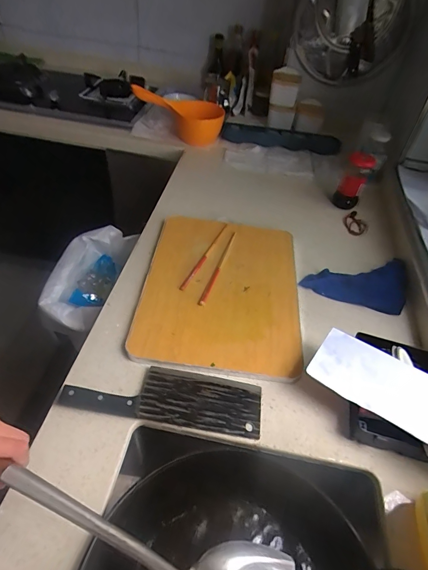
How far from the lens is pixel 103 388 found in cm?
55.1

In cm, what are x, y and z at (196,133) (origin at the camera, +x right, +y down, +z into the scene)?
(-5.2, -46.4, 110.1)

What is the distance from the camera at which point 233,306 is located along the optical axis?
675 millimetres

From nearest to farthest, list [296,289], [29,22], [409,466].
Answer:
[409,466]
[296,289]
[29,22]

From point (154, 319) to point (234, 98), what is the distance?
1.01m

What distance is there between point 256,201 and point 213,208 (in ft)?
0.44

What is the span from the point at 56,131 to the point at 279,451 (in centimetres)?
122.7

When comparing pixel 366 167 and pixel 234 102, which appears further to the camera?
pixel 234 102

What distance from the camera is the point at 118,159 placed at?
1.25m

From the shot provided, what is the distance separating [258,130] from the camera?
4.106 feet

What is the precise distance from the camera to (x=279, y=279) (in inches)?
28.67

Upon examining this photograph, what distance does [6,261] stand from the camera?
1.71 metres

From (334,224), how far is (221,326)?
500 mm

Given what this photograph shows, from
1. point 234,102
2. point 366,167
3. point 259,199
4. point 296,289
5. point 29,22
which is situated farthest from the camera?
point 29,22

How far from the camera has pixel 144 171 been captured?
124.2 cm

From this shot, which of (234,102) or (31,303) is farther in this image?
(31,303)

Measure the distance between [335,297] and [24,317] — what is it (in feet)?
4.80

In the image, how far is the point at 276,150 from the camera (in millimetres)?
1176

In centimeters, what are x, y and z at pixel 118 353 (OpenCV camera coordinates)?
(-16.0, 11.4, 60.1)

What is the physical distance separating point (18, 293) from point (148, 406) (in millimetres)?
1411

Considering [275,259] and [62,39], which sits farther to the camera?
[62,39]

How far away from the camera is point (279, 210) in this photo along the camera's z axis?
3.398 ft

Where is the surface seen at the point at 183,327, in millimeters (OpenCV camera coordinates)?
(-54, 75, 632)
